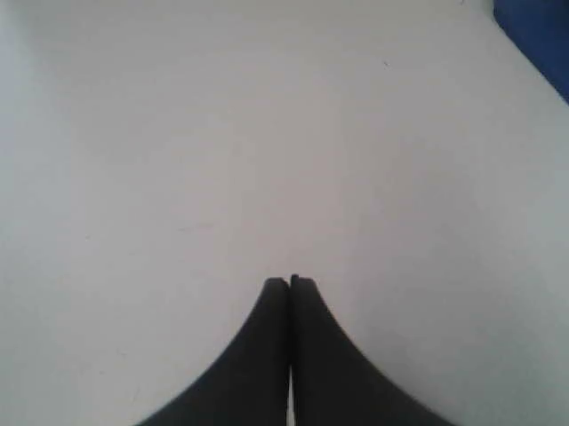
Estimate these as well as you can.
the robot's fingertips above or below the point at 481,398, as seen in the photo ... above
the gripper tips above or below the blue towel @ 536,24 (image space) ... below
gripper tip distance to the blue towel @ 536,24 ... 40.1 cm
